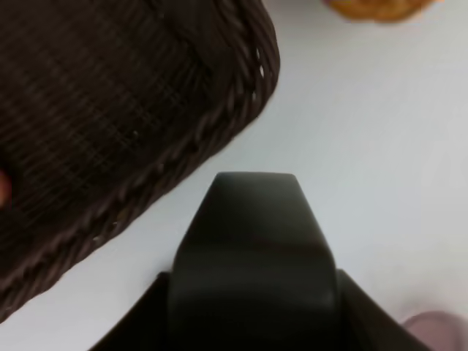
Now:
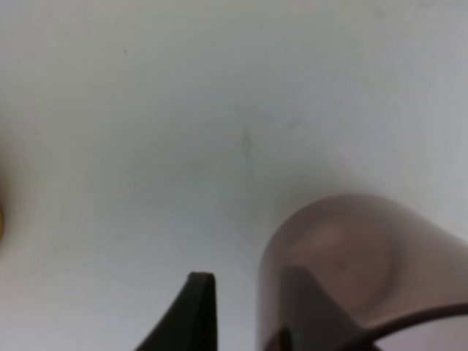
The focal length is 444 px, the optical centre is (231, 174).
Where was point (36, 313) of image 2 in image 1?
out of view
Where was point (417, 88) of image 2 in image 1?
out of view
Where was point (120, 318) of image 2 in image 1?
out of view
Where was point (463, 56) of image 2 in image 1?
out of view
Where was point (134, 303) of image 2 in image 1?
out of view
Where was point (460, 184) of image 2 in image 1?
out of view
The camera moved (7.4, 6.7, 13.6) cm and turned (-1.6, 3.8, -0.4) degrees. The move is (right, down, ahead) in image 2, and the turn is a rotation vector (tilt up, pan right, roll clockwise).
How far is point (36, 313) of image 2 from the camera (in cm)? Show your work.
Same point in image 1: out of view, so can't triangulate
Depth by eye ≈ 20.3 cm
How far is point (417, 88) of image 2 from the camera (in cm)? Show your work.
Same point in image 1: out of view, so can't triangulate
Depth by eye ≈ 17.3 cm
